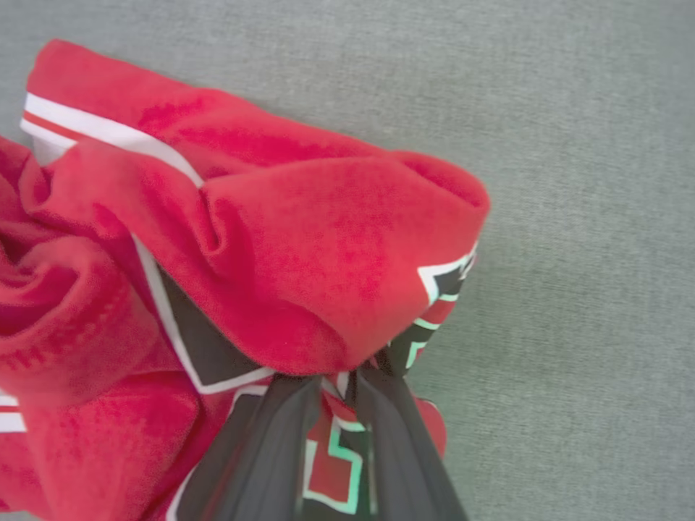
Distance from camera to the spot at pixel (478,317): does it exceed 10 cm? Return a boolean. true
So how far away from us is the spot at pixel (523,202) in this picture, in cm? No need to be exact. 16
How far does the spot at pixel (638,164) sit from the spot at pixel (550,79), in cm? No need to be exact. 6
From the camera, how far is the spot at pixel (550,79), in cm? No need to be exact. 17
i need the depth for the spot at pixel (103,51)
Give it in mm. 160
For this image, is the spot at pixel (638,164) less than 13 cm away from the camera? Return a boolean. false
